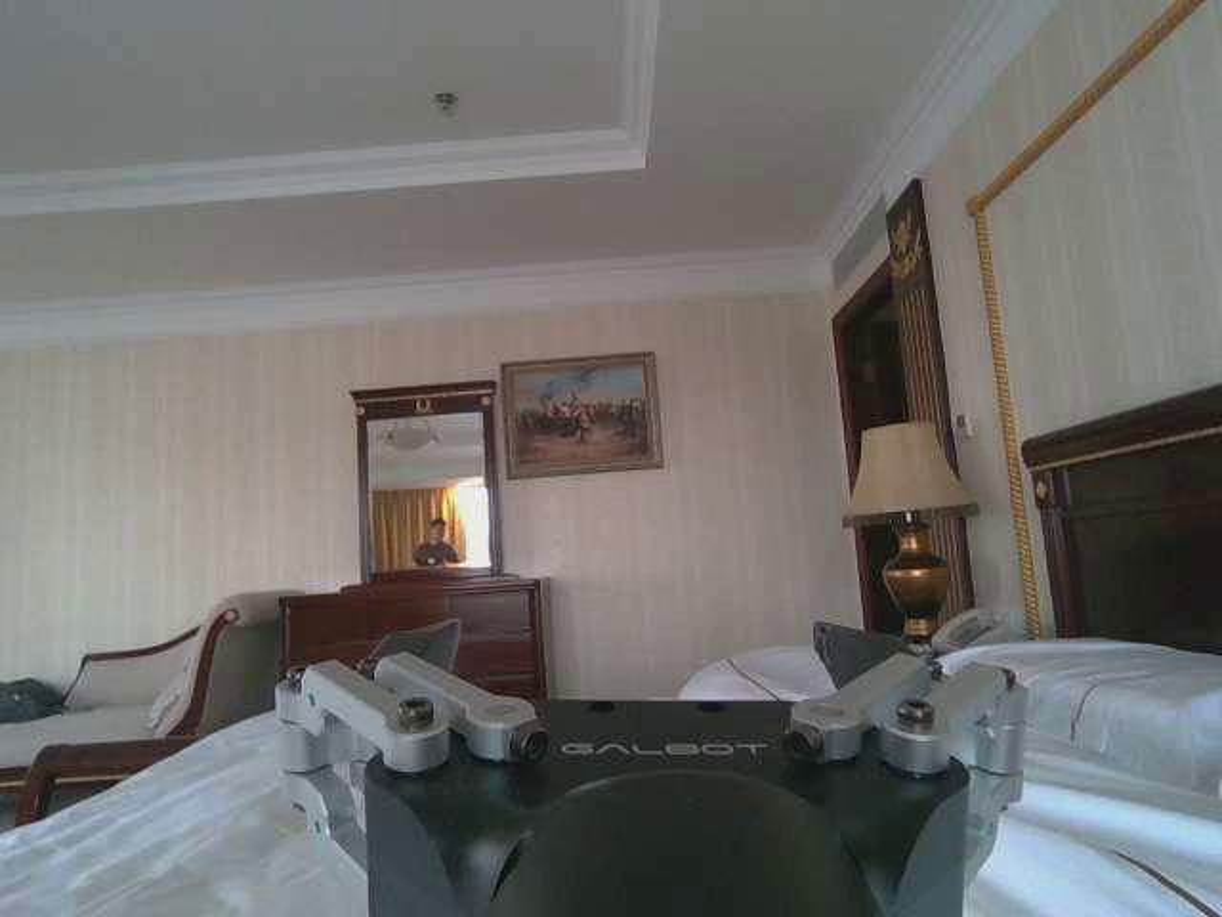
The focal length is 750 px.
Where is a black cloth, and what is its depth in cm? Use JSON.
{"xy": [27, 698], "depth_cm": 333.2}
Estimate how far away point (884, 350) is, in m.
3.481
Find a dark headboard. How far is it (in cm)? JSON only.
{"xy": [1127, 482], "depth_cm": 165.2}
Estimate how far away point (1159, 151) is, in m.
1.551
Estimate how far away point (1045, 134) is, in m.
1.909
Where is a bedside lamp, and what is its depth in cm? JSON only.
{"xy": [905, 478], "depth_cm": 236.3}
